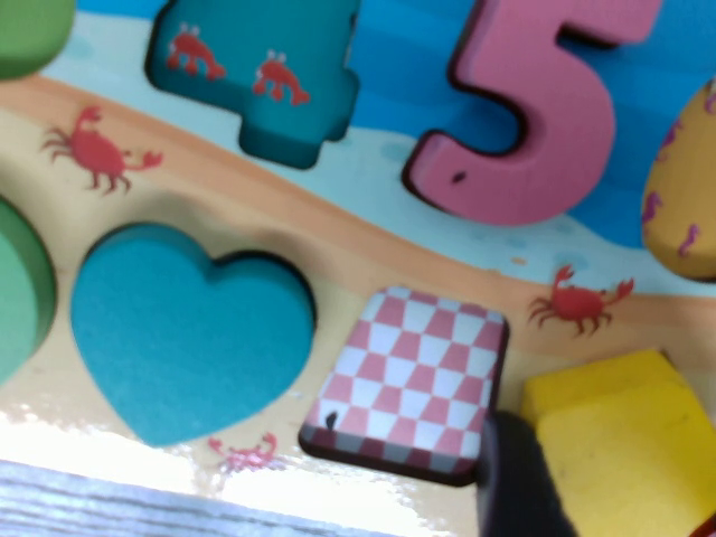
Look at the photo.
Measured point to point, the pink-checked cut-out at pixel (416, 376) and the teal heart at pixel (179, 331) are 4.0 centimetres apart.
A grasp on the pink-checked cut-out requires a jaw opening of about 2.8 centimetres.
